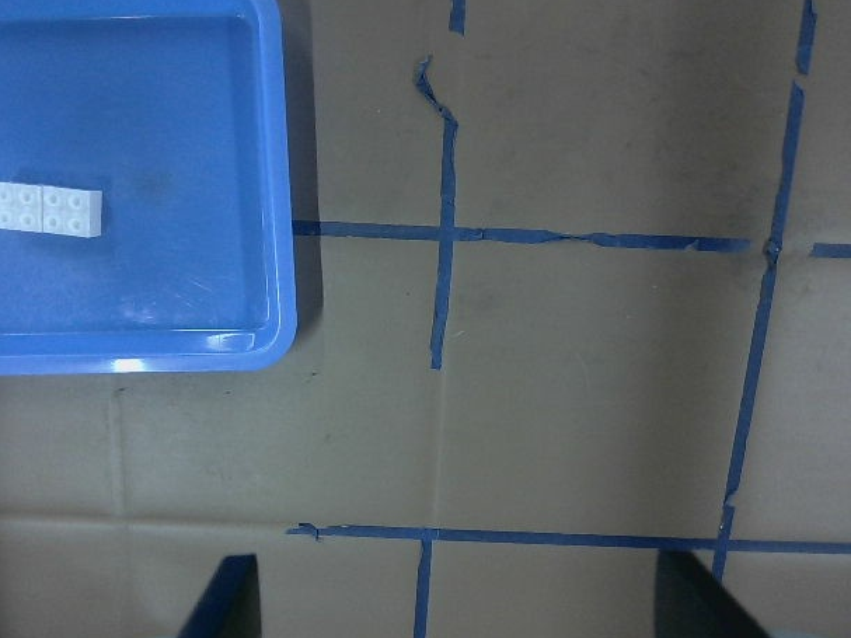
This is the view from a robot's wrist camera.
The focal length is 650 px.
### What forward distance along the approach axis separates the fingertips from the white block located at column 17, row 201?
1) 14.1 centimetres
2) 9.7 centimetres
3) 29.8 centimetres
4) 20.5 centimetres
3

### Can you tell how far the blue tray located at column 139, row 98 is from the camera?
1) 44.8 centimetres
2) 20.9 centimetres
1

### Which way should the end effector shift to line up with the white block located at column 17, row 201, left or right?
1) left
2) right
1

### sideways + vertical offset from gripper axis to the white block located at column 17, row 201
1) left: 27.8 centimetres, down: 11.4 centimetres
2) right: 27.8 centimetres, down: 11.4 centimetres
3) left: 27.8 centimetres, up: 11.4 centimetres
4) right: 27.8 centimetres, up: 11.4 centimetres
3

